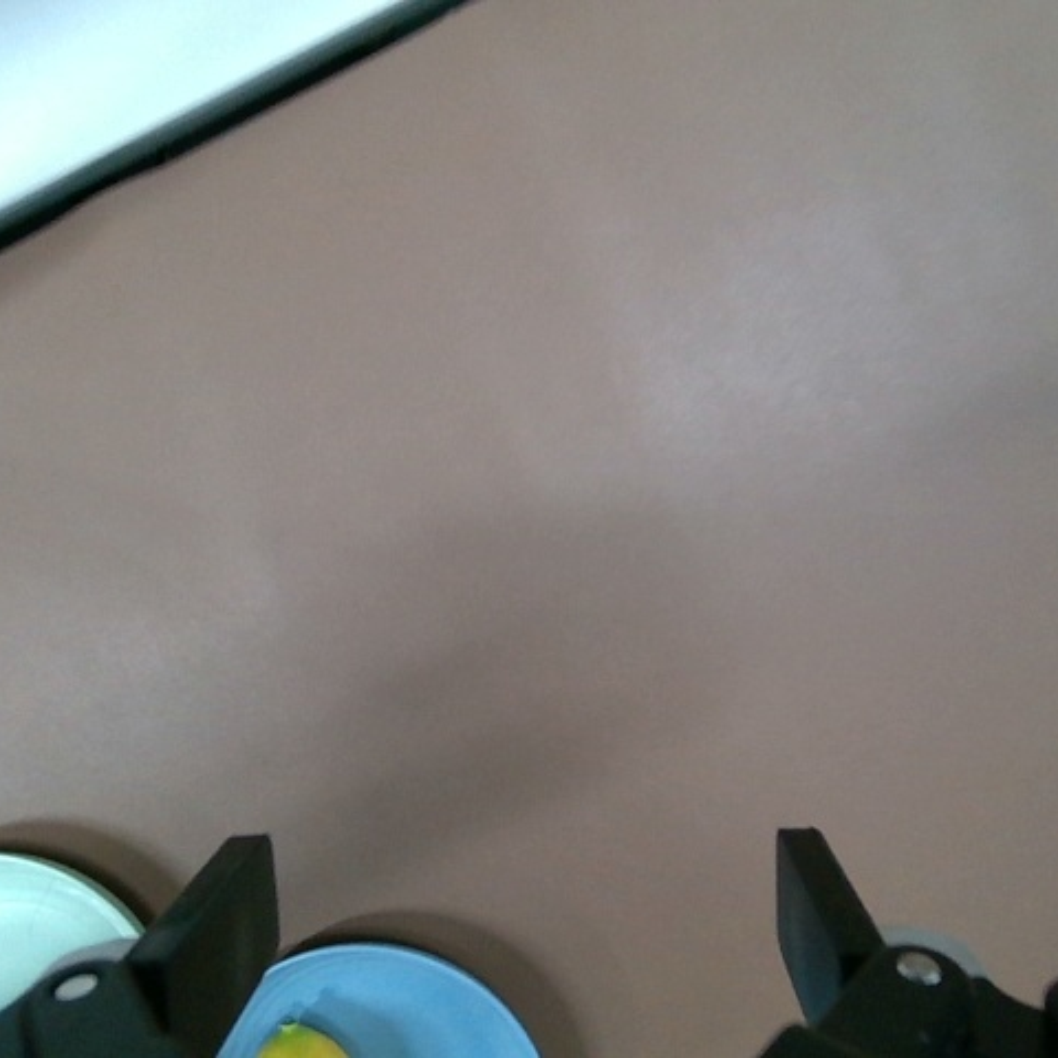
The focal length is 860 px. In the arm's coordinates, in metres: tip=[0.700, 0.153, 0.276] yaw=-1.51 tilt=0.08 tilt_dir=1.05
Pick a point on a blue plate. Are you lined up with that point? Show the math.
Blue plate: pixel (386, 1001)
Where the gripper would land: (596, 609)
Offset right in the image ≈ -0.115 m
Offset up in the image ≈ -0.211 m
Image right, in the arm's axes = (cos(yaw), sin(yaw)) = (cos(-1.51), sin(-1.51)) = (0.061, -0.998)
Image up, in the arm's axes = (-sin(yaw), cos(yaw)) = (0.998, 0.061)
Move = offset right × image right + offset up × image up = -0.115 × (0.061, -0.998) + (-0.211) × (0.998, 0.061) = (-0.218, 0.102) m
Target = tip + move = (0.700, 0.153) + (-0.218, 0.102) = (0.482, 0.255) m
Distance to move = √((-0.218)² + 0.102²) = 0.241 m
Lined up (within 0.02 m)? 0.241 ≥ 0.02, so no
